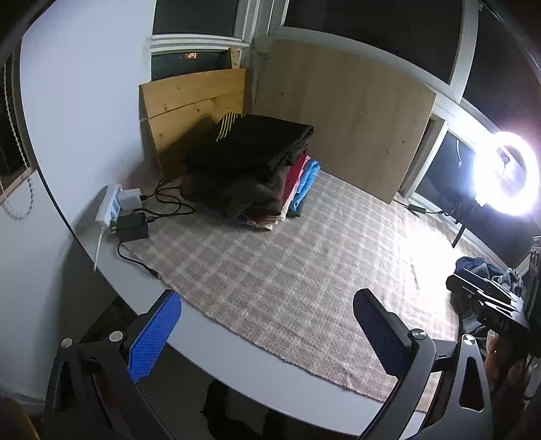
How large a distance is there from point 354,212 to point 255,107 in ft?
1.658

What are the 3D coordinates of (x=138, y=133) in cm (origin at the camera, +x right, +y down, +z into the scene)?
(-34.7, -25.4, 43.8)

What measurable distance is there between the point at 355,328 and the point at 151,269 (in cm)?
39.2

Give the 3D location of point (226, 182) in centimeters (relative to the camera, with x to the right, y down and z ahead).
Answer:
(-8.5, -9.2, 40.9)

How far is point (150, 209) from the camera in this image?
44.9 centimetres

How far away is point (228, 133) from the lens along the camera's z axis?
46.4 cm

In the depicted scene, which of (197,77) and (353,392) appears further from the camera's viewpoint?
(197,77)

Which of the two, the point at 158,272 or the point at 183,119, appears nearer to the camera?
the point at 158,272

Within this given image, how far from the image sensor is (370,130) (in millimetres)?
506

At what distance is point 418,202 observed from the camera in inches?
25.44

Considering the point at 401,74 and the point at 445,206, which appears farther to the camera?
the point at 445,206

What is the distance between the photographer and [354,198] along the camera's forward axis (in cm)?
58.4

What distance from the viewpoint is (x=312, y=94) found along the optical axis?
537mm

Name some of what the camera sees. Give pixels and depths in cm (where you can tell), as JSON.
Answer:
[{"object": "checked cloth", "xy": [287, 264], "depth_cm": 39.5}, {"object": "white power strip", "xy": [110, 206], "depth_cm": 38.5}, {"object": "bright ring light", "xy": [507, 176]}]

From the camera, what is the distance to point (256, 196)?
38.8 centimetres

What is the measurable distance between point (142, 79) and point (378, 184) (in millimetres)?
748

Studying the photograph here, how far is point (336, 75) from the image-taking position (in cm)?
46.6

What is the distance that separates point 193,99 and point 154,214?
34.8 centimetres
